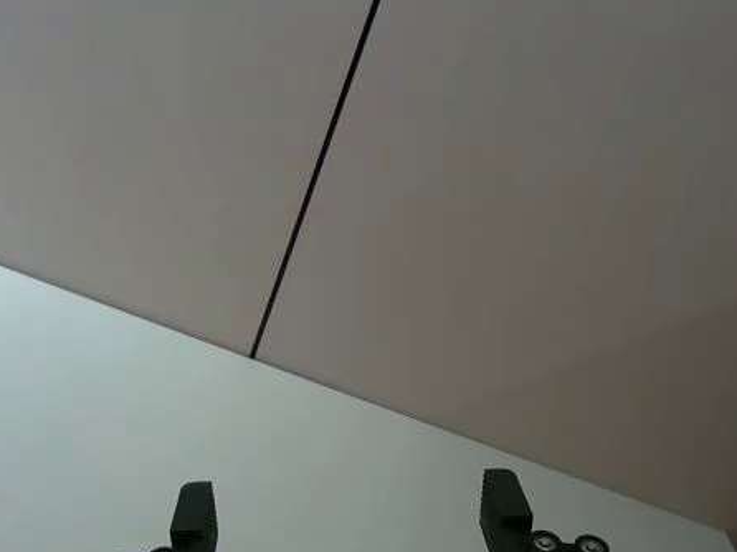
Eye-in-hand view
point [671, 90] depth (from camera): 16.3 in
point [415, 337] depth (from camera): 20.0 in
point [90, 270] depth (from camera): 19.8 in
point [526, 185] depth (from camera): 17.6 in
